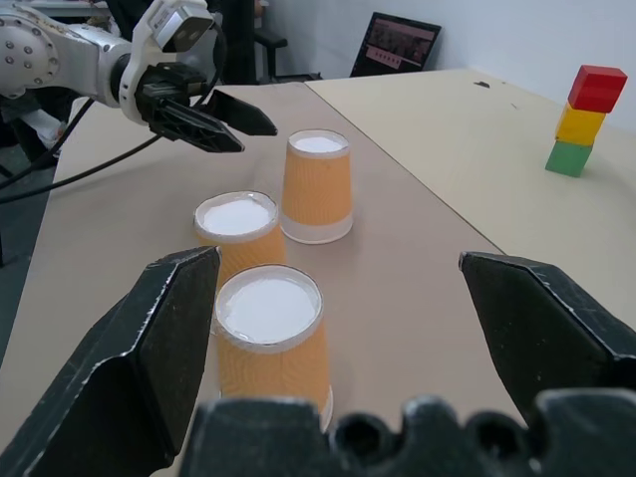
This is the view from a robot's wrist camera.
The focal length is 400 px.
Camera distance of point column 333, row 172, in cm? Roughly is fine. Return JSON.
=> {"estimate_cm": 33}
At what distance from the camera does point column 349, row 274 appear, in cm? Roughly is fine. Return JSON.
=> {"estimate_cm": 34}
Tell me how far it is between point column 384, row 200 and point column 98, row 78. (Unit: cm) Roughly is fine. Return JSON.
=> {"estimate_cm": 31}
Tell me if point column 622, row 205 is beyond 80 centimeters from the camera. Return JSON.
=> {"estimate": false}
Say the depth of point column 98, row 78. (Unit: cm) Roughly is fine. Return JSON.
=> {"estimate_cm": 35}
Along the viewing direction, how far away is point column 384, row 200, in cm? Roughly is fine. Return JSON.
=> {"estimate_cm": 44}
